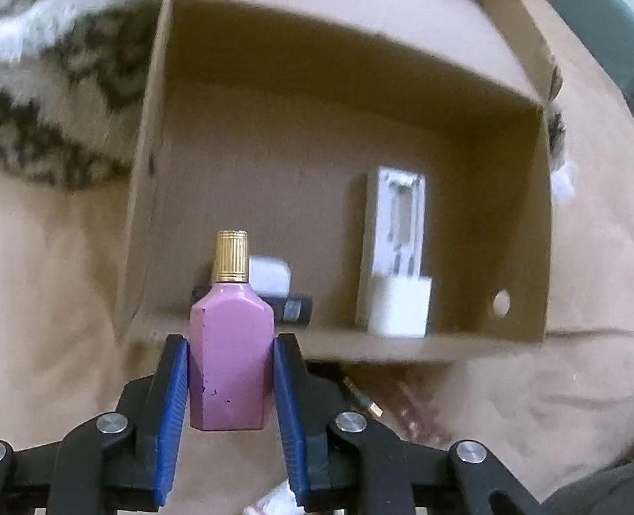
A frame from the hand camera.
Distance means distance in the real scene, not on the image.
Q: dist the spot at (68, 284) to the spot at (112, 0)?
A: ~196 millimeters
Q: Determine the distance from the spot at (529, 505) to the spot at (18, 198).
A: ~326 millimeters
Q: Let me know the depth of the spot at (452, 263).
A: ~338 millimeters
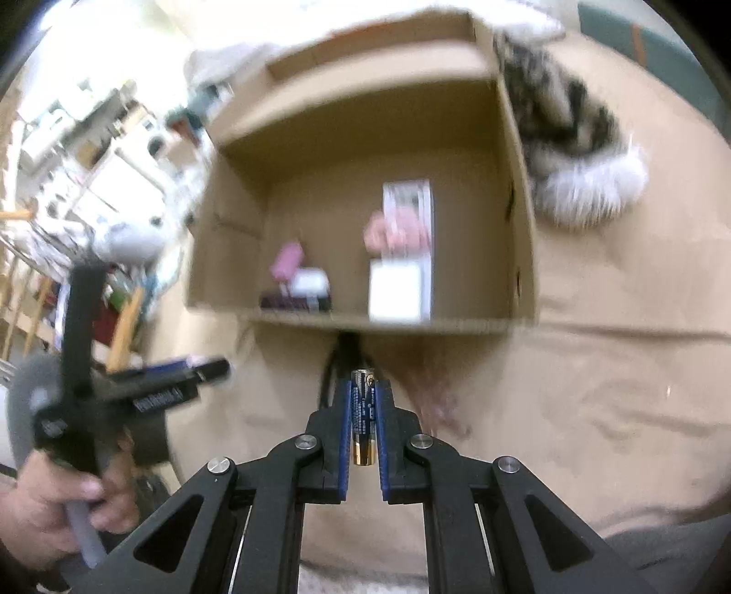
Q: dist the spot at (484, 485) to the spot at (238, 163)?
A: ~329 millimeters
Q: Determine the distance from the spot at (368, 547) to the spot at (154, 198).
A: ~2980 millimeters
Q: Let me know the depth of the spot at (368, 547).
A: ~170 millimeters
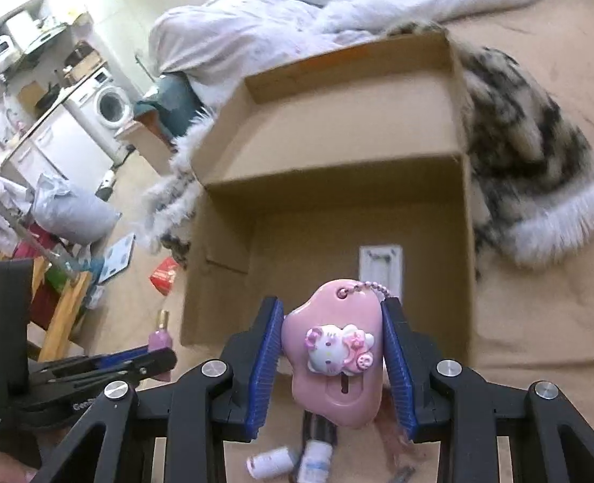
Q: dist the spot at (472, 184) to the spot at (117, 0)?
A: ~3767 millimeters
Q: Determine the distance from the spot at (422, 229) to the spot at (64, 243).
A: ~2218 millimeters
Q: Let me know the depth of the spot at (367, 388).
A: ~109 millimeters
